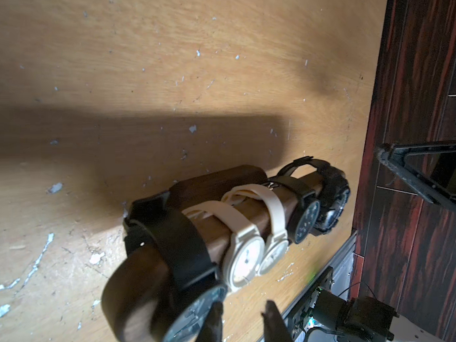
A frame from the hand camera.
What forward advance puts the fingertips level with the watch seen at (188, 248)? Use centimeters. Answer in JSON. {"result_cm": 1.9}
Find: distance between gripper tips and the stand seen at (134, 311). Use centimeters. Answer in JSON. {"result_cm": 4.3}
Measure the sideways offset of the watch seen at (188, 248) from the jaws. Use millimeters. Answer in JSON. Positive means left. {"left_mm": 24}
